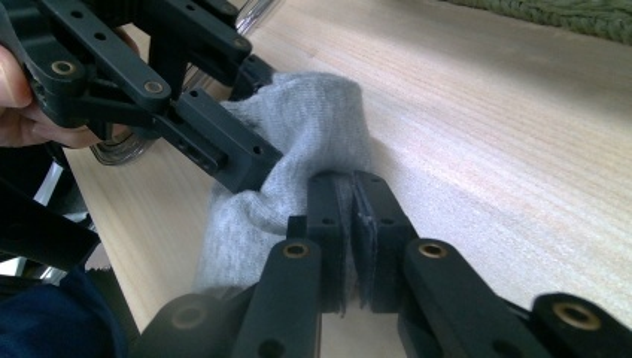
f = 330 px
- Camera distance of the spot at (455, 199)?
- around 108mm
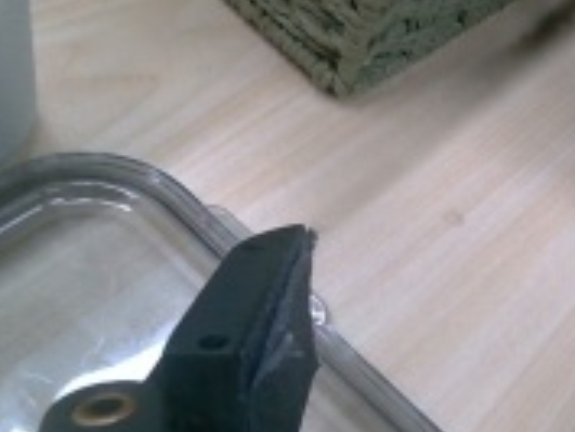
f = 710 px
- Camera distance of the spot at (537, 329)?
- around 185mm
